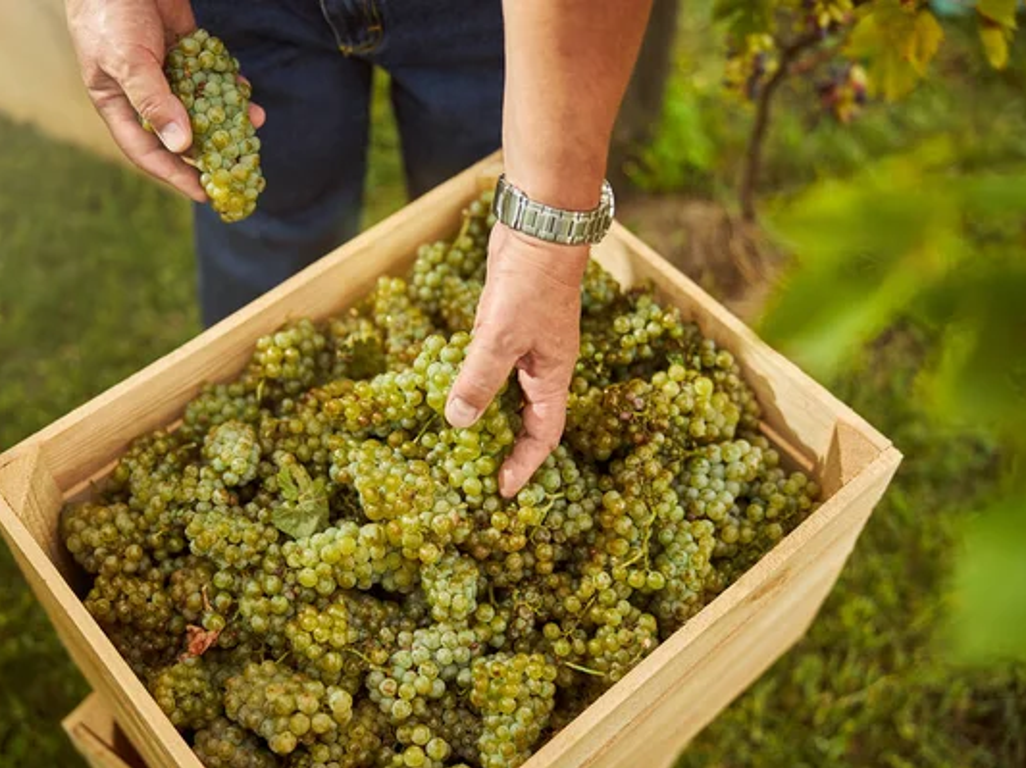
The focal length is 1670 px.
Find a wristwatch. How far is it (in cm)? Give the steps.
Location: (553, 216)
Edge pixels: (493, 206), (611, 224)
Apparent size = sqrt((611 - 493)^2 + (224 - 206)^2) = 119 px
Real size: about 7.0 cm
Depth = focal length * real size / apparent size = 1670 * 7.0 / 119 = 98.2 cm
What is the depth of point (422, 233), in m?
1.18
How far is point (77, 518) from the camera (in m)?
1.04
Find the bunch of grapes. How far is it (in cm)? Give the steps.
Location: (218, 124)
Edge pixels: (195, 31), (243, 218)
Apparent size = sqrt((243 - 195)^2 + (218 - 31)^2) = 193 px
Real size: about 12.0 cm
Depth = focal length * real size / apparent size = 1670 * 12.0 / 193 = 103.8 cm
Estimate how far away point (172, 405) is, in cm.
110.4
